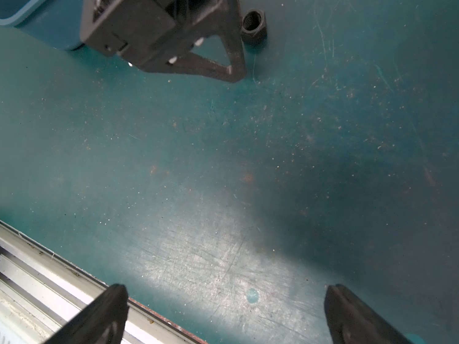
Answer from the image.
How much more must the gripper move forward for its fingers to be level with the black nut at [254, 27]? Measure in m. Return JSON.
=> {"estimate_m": 0.175}
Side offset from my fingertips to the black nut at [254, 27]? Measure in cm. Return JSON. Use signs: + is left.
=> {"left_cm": -3.0}
